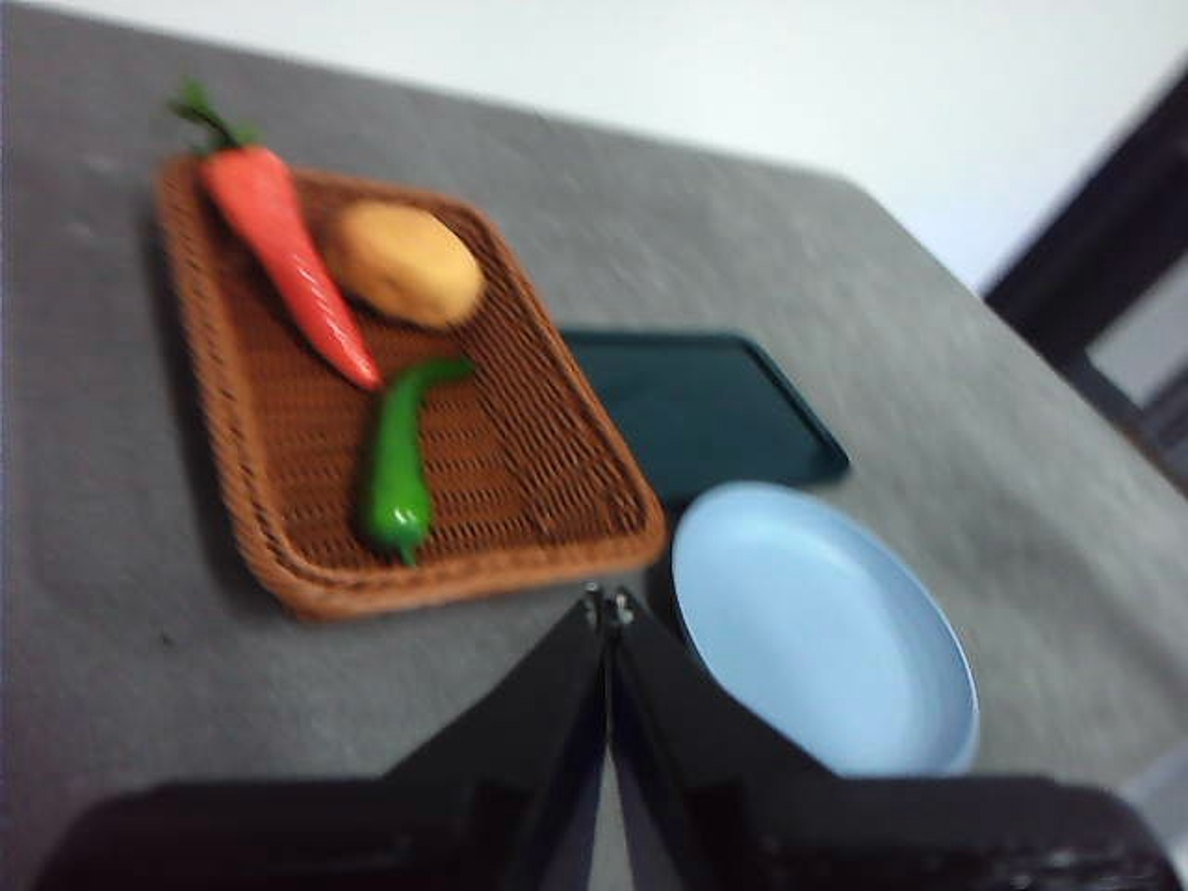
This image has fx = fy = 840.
**Question:** The blue plate at (817, 633) should sit in the middle of the final image. Adding canvas is not allowed, only trimming: which side, right or left? Return JSON.
**Answer:** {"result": "left"}

**Question:** If you slide a sheet of paper down over the printed photo from its top edge, which of the red-orange carrot or the long green pepper at (400, 474) gets hidden first? Return JSON.
**Answer:** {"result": "the red-orange carrot"}

**Question:** Cropping away the half of the image with the red-orange carrot, which half would be kept, left or right? Return JSON.
**Answer:** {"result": "right"}

**Question:** In a left-to-right scan of the image, is the rounded orange-yellow fruit at (411, 260) met before or after the midpoint? Return JSON.
**Answer:** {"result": "before"}

**Question:** If you kept only the pixel columns with index below width / 2, would the blue plate at (817, 633) still be visible? Return JSON.
**Answer:** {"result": "no"}

**Question:** Sorting by position in the frame with the lowest in the image listed first, which of the long green pepper at (400, 474) or the red-orange carrot comes first? Return JSON.
**Answer:** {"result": "the long green pepper"}

